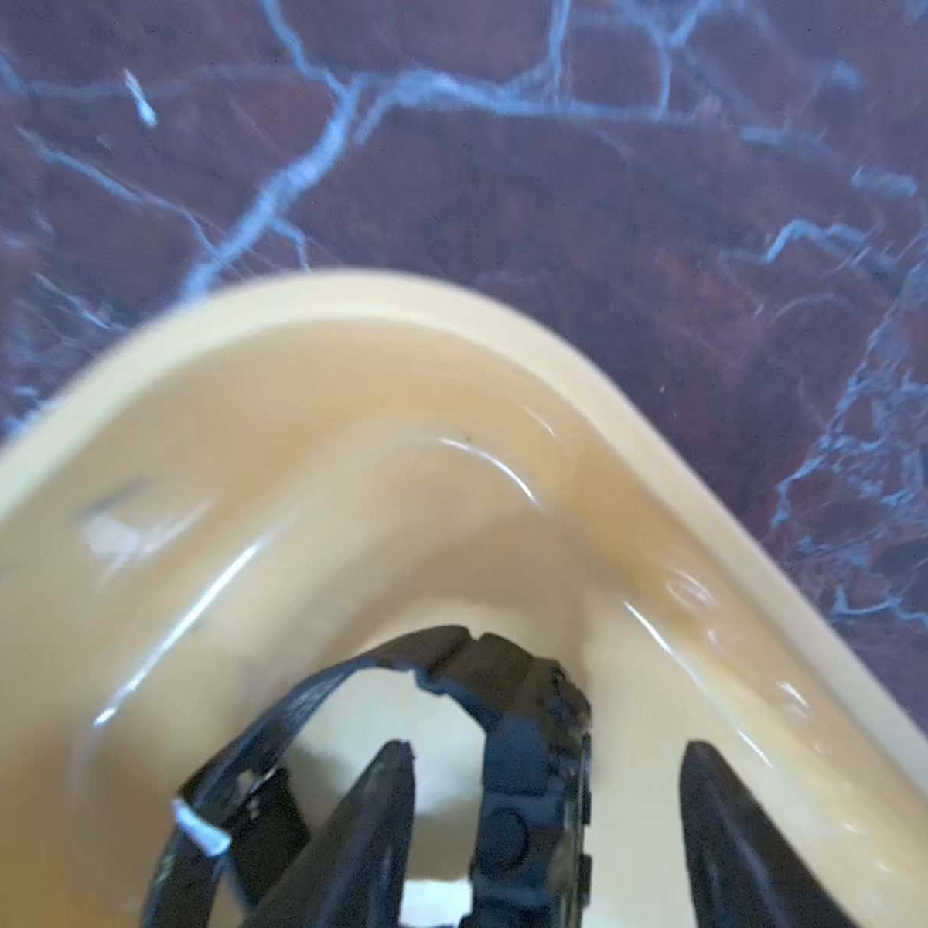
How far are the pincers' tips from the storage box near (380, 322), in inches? 3.0
